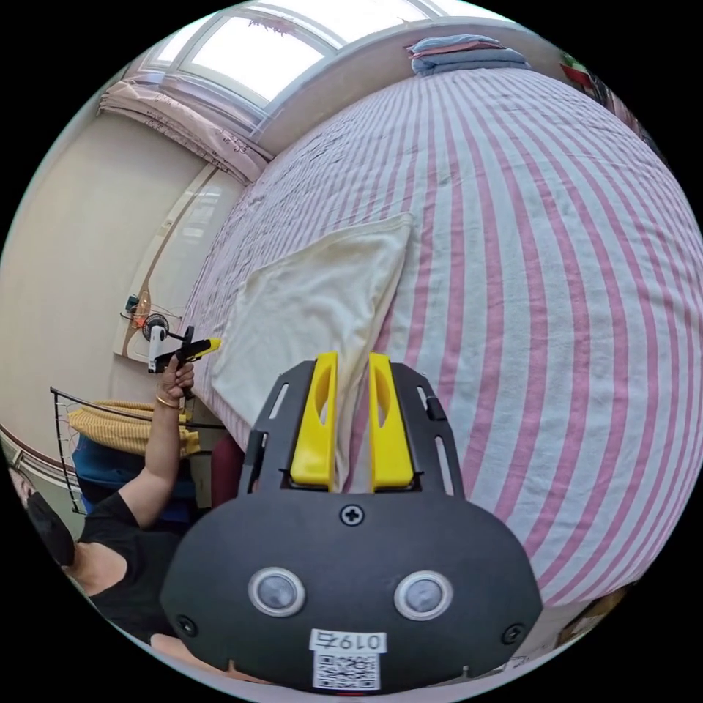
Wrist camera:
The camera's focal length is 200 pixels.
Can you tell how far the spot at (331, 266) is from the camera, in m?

0.349 m

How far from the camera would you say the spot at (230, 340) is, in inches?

24.0 in

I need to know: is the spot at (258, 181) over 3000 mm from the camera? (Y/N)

N

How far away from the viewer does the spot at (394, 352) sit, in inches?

9.7 in

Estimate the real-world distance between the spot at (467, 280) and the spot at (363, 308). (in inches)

5.4 in

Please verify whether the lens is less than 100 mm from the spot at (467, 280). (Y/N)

N

